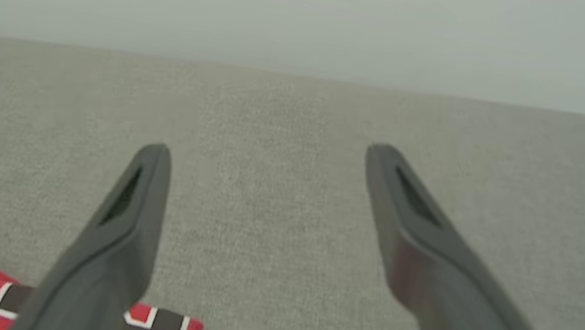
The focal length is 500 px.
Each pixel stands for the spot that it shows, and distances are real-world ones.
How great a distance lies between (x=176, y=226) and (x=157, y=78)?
0.19 meters

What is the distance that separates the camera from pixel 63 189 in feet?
0.99

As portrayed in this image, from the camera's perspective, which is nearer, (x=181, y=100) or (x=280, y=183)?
(x=280, y=183)

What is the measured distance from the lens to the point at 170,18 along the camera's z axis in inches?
24.79

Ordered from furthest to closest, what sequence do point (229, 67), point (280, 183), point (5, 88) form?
point (229, 67) > point (5, 88) > point (280, 183)

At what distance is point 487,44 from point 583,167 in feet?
0.87

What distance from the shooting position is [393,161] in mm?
101

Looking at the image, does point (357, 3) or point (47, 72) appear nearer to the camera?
point (47, 72)

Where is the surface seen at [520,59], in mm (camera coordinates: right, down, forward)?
(276, -129, 604)

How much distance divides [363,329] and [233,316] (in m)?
0.06

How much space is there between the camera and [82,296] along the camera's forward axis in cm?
7.0

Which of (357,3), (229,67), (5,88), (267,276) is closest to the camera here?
(267,276)

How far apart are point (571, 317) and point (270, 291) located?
159 mm

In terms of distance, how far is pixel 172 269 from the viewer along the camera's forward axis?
0.26 meters

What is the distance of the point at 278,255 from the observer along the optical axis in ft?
0.91

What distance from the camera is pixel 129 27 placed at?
0.65 m

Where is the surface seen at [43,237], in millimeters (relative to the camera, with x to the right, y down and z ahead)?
(-140, 41, 271)

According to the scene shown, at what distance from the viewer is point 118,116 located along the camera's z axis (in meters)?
0.37

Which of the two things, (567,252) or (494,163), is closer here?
(567,252)

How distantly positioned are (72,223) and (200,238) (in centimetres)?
7.5

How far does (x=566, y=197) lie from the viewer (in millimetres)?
349

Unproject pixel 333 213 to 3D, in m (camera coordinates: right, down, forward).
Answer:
(0.025, 0.029, 0.308)

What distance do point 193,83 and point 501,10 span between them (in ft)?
1.24
